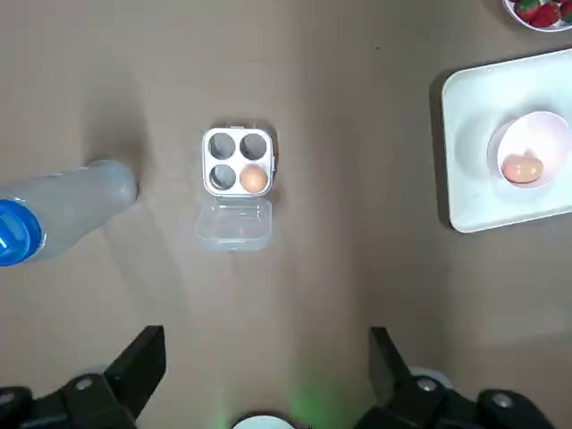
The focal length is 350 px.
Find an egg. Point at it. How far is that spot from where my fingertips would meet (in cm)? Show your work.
Where the fingertips would meet: pixel (269, 332), depth ≈ 15.6 cm
Egg: pixel (520, 169), depth ≈ 54.6 cm
Ahead = object depth − fingertip depth = 54.6 − 15.6 = 39.0 cm
Right of the fingertips ≈ 37.9 cm
Down from the fingertips ≈ -13.0 cm
Total distance = √(ahead² + right² + down²) = √(39.0² + 37.9² + (-13.0)²) = 55.9 cm
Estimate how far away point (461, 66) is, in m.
0.533
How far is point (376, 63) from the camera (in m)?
0.525
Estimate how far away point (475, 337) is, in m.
0.659
